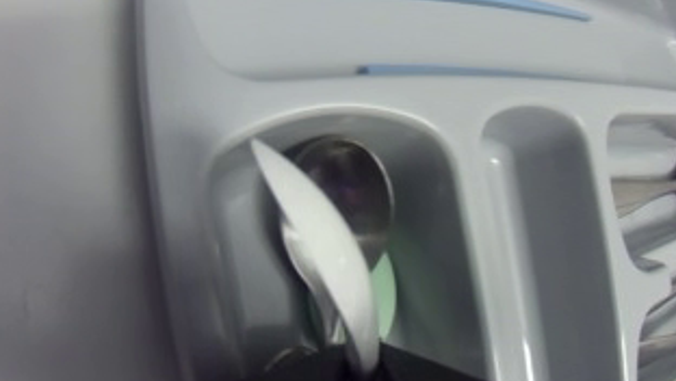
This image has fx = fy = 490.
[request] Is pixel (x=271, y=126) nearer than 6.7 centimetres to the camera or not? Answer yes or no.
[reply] no
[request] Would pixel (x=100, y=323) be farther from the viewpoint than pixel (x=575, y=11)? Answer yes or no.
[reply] no
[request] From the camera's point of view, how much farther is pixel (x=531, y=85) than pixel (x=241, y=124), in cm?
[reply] approximately 2.8 centimetres
